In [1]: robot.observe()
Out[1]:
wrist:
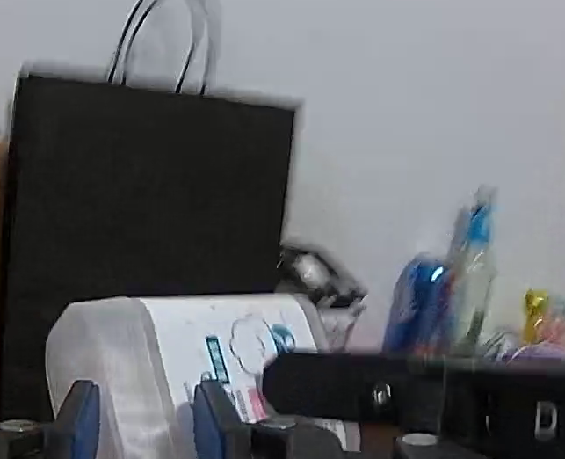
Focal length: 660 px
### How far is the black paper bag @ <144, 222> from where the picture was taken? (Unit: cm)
about 56.9 cm

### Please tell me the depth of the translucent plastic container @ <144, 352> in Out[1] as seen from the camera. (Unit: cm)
about 15.8 cm

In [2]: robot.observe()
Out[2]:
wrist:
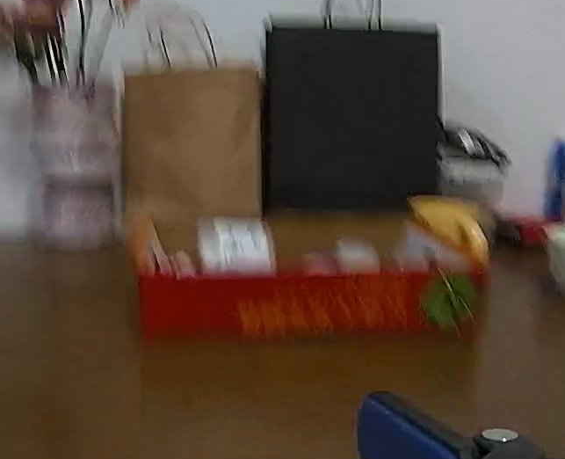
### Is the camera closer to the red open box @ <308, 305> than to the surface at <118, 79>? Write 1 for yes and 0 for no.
1

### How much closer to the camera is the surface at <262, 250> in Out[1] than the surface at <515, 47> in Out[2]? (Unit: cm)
42.0 cm

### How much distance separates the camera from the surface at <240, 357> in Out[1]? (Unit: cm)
about 17.3 cm

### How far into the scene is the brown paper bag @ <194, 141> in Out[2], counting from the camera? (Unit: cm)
about 96.4 cm

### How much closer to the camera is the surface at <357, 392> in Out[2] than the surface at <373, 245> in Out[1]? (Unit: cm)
33.3 cm

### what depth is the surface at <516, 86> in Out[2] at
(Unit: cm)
about 105.8 cm

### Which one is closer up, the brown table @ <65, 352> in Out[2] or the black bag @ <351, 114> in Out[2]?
the brown table

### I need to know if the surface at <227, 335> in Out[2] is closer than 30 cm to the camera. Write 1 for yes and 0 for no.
0

